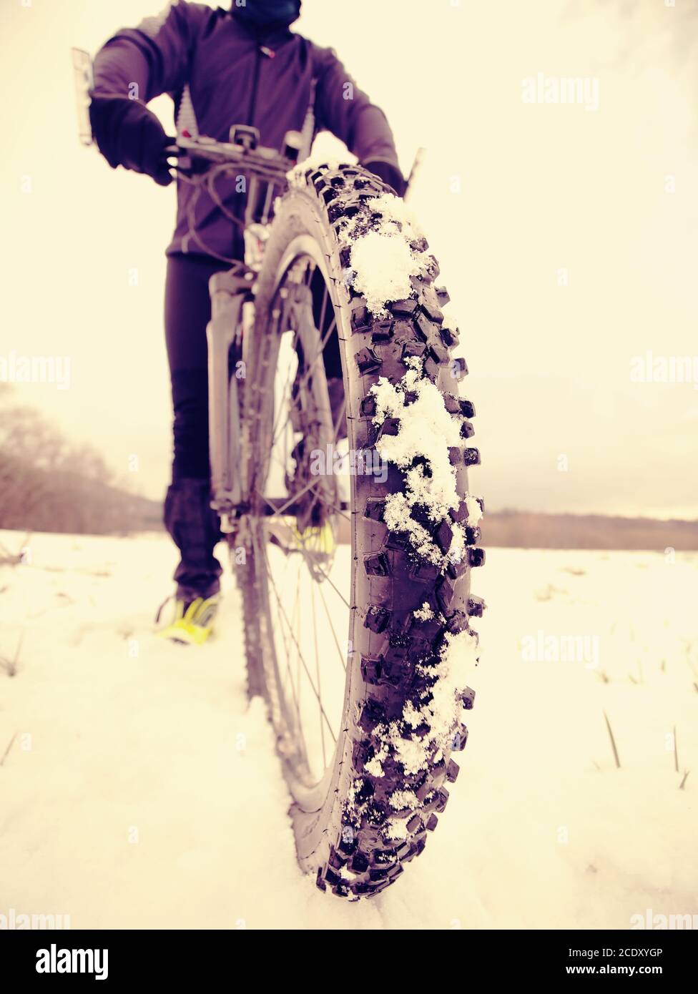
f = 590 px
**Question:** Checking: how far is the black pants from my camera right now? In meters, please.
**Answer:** The black pants sits about 1.195 metres away.

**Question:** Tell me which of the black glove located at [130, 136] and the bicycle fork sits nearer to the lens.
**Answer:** The black glove is nearer.

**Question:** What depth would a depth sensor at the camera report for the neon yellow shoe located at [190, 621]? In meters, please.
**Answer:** The depth is 1.233 metres.

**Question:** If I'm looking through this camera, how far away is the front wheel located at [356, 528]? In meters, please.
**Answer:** 0.517 metres or so.

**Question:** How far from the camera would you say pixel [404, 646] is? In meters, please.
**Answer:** Close to 0.490 metres.

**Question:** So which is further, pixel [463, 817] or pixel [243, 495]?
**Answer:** Pixel [243, 495], it's more distant.

